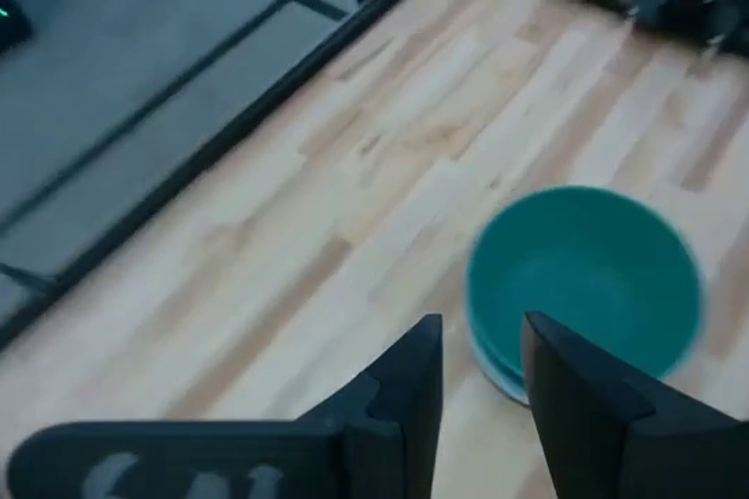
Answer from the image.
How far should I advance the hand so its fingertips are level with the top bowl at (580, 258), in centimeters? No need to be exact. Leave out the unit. 23
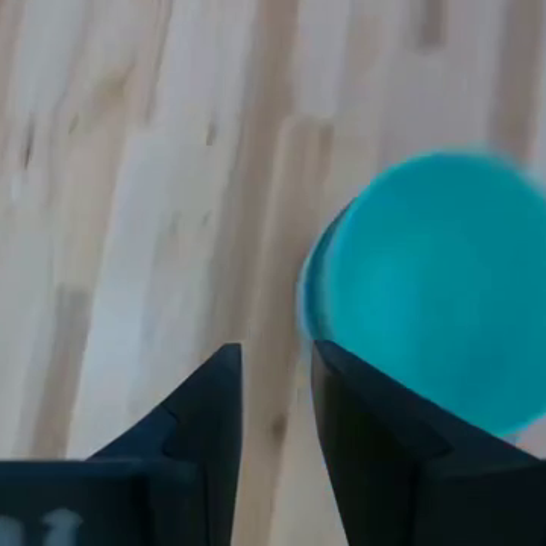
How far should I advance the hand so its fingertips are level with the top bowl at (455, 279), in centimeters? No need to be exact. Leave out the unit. 18
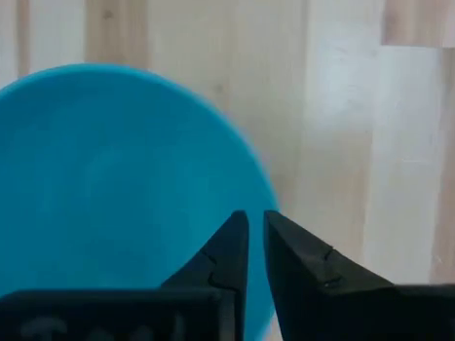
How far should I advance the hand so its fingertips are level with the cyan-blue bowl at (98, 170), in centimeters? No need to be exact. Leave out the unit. 6
